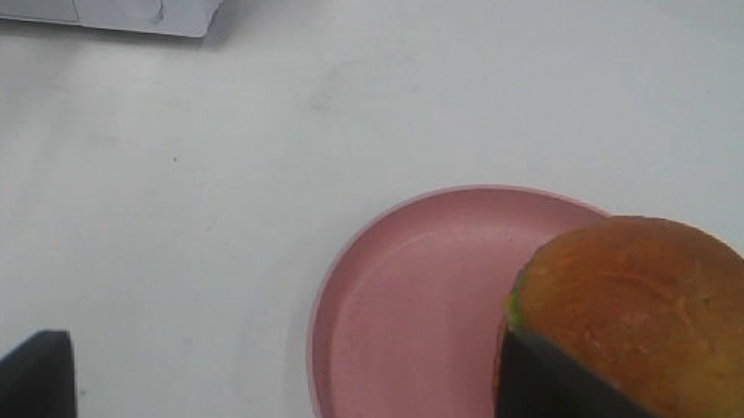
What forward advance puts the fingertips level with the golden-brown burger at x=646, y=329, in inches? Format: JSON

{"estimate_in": 5}

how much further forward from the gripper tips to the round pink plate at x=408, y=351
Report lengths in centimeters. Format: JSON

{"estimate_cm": 22}

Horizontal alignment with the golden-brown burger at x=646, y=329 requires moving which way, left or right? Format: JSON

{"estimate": "right"}

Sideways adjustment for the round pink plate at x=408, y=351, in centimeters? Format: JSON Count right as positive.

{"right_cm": 7}

